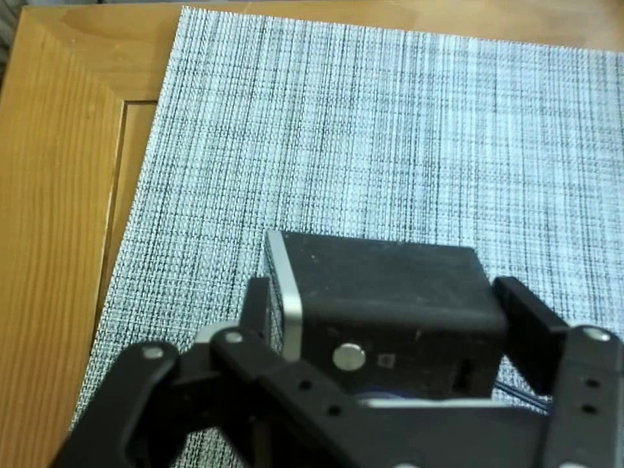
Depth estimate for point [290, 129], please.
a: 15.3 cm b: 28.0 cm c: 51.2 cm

b

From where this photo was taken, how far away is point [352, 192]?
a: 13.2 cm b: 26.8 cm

b

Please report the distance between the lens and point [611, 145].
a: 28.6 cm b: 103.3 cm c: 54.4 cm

a

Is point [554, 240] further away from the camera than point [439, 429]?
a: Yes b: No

a

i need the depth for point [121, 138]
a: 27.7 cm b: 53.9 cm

a

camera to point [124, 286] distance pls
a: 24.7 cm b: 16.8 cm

a

